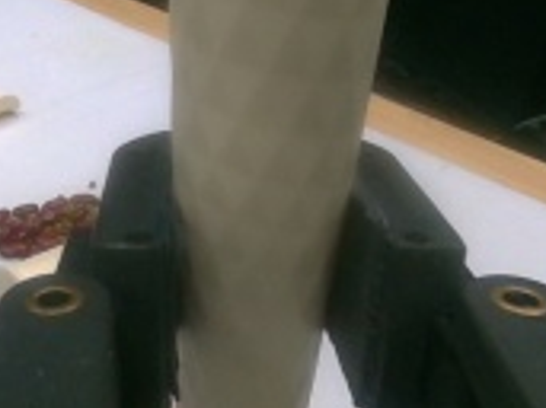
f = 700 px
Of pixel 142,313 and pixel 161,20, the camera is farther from pixel 161,20.
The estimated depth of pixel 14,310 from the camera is 2.6 inches.
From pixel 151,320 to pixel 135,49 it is 21.4 inches.
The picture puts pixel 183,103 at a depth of 3.0 inches.
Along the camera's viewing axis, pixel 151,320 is 3.0 inches out.
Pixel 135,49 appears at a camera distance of 23.2 inches.
